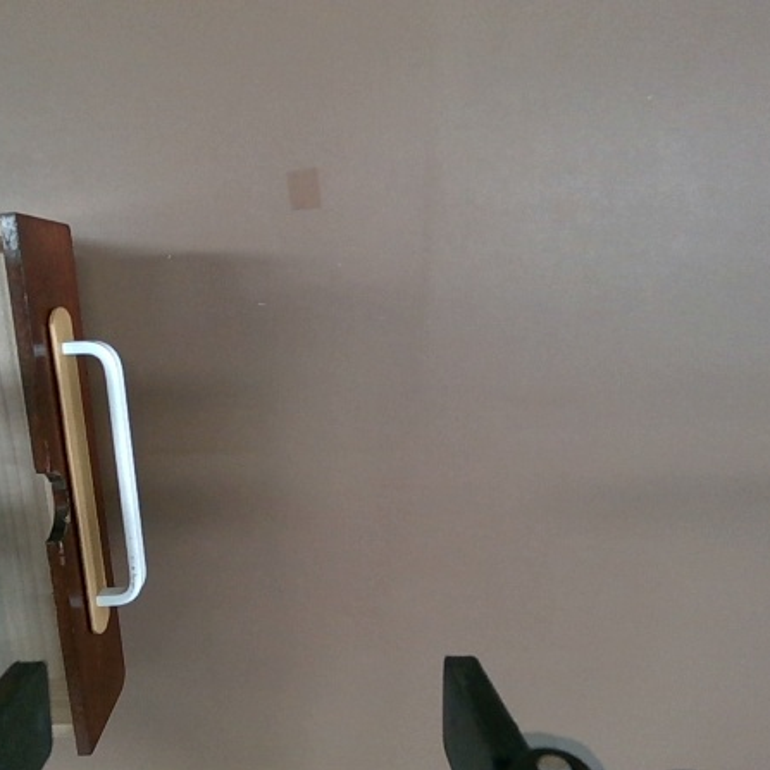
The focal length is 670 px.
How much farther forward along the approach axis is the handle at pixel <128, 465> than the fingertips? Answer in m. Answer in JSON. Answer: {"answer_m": 0.245}
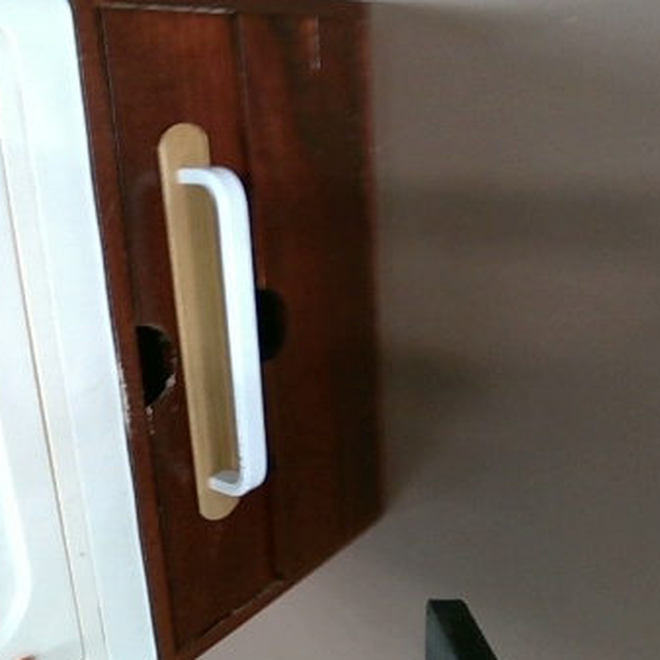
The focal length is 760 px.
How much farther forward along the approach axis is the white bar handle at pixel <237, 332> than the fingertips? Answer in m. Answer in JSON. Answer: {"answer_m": 0.207}
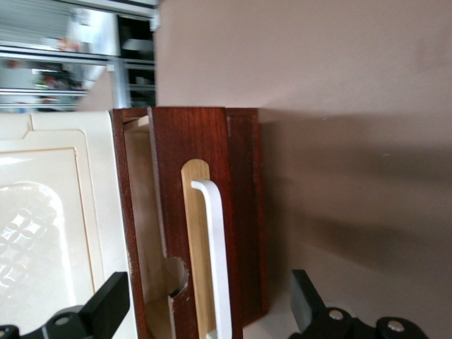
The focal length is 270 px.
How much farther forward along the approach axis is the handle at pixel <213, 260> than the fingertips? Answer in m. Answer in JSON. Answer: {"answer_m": 0.079}
